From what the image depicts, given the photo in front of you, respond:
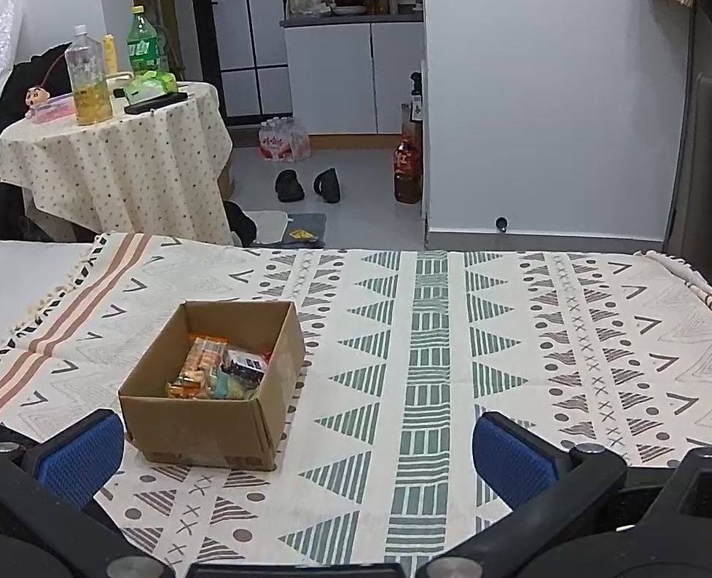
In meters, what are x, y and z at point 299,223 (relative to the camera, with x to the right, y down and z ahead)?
(-0.228, -0.268, 2.215)

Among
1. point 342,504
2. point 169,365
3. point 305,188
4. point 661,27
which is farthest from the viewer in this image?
point 305,188

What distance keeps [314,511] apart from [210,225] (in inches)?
37.51

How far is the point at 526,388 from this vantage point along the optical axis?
2.144 ft

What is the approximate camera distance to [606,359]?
2.246ft

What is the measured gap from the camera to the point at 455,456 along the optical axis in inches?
22.01

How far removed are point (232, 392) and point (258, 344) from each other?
13.0 cm

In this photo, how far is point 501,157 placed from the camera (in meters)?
1.801

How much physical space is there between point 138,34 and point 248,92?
2440 mm

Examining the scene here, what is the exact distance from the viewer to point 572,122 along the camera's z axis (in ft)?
5.562

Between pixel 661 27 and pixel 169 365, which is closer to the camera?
pixel 169 365

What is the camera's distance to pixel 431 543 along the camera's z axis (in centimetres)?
46.7

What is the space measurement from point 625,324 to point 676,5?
1.367 m

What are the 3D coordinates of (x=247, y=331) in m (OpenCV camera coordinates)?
(-0.139, 0.055, 0.692)

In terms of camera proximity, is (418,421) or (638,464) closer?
(638,464)

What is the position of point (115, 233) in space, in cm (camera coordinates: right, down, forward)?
(-49.3, -11.6, 104.1)

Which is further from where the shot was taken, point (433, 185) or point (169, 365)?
point (433, 185)

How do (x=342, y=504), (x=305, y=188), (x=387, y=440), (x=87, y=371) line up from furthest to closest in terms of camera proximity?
(x=305, y=188) > (x=87, y=371) > (x=387, y=440) > (x=342, y=504)

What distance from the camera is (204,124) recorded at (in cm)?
126.9

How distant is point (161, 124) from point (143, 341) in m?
0.561

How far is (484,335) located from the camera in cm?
75.8

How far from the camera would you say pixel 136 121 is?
107.7 cm

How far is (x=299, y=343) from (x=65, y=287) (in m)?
0.555
